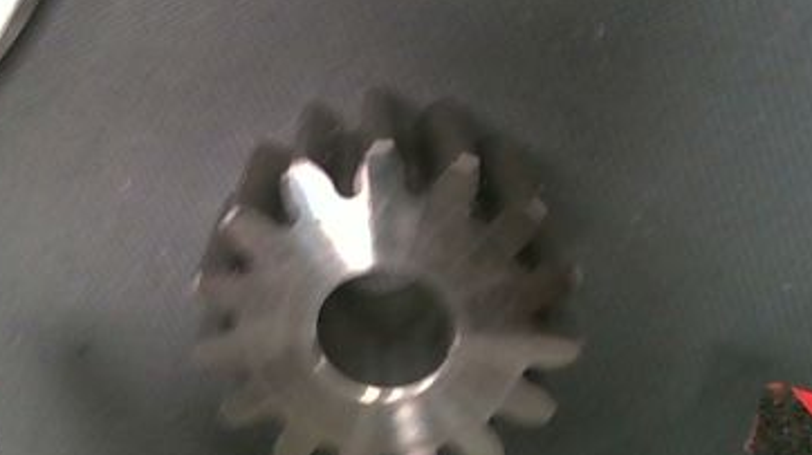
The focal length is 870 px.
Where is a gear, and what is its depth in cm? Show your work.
Position in the image: (375, 292)
Endpoints: (200, 292), (566, 292)
Span in pixels = 566 − 200 = 366 px
Physical span ≈ 4.1 cm
Depth = focal length × physical span ÷ span in pixels = 870 × 4.1 ÷ 366 = 9.7 cm
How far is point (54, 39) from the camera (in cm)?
10.7
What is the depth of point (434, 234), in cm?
9.3
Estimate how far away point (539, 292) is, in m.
0.094
